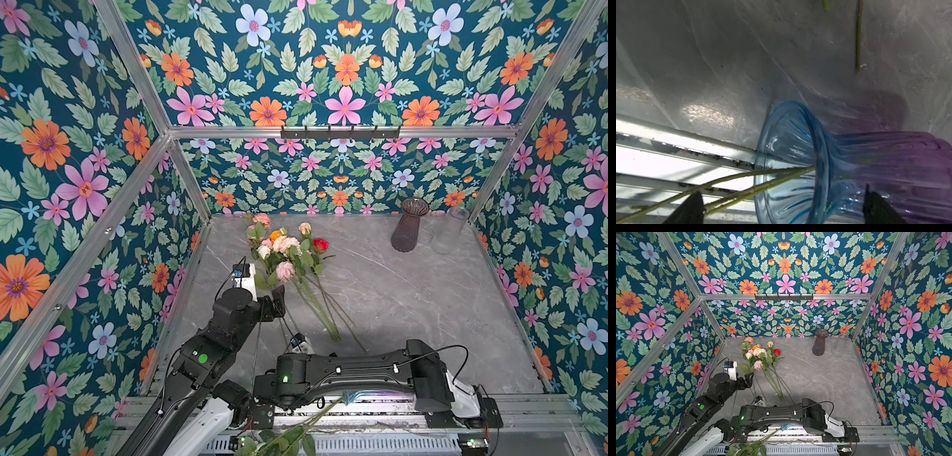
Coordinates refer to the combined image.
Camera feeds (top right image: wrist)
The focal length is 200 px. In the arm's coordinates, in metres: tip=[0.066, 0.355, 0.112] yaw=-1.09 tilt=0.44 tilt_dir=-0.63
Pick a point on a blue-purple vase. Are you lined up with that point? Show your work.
Blue-purple vase: pixel (903, 168)
Where the gripper would land: (737, 116)
Error right in the picture ~ 0.137 m
Error up in the picture ~ -0.046 m
Picture right, in the arm's axes = (cos(yaw), sin(yaw)) = (cos(-1.09), sin(-1.09)) = (0.462, -0.887)
Picture up, in the arm's axes = (-sin(yaw), cos(yaw)) = (0.887, 0.462)
Move = error right * picture right + error up * picture up = 0.137 * (0.462, -0.887) + (-0.046) * (0.887, 0.462) = (0.022, -0.143) m
Target = tip + move = (0.066, 0.355) + (0.022, -0.143) = (0.088, 0.212) m
Length of the move = sqrt(0.022**2 + (-0.143)**2) = 0.145 m
Lined up (within 0.02 m)? 0.145 >= 0.02, so no
